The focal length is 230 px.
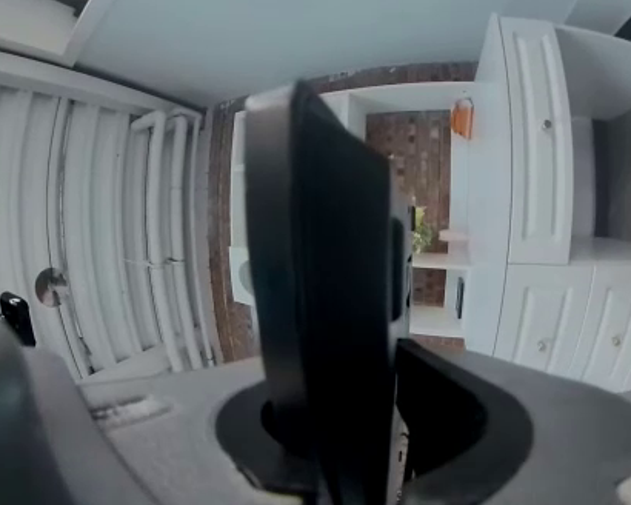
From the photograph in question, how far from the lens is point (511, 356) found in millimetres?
412

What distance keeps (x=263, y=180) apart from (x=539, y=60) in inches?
26.13

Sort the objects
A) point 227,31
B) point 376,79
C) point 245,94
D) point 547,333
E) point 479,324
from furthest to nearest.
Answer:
point 245,94, point 376,79, point 227,31, point 479,324, point 547,333

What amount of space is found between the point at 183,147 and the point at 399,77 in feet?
4.990

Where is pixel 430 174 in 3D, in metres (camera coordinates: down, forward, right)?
(-0.387, 1.011, 0.561)

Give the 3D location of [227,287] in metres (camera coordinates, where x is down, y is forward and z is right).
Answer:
(0.274, 1.862, -0.697)

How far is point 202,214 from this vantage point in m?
1.848

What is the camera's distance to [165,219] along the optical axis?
163.4 centimetres

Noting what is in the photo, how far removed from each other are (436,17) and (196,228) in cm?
200.5

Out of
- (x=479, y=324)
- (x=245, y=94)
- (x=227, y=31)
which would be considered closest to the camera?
(x=479, y=324)

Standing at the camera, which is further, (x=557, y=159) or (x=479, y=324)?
(x=479, y=324)

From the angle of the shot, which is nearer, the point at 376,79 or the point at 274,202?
the point at 274,202

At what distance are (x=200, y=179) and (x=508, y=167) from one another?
2.008m

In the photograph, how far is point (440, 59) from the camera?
84.5 centimetres

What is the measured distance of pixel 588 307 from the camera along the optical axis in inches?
11.80

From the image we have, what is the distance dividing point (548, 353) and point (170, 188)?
6.944ft

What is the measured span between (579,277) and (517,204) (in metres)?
0.238

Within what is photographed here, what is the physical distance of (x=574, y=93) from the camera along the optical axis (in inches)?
15.21

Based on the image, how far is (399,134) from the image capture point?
1.053 meters

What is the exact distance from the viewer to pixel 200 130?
5.937 ft

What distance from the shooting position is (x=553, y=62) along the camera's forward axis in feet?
0.757

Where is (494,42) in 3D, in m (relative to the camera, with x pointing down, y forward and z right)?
(-0.505, 0.306, 0.396)
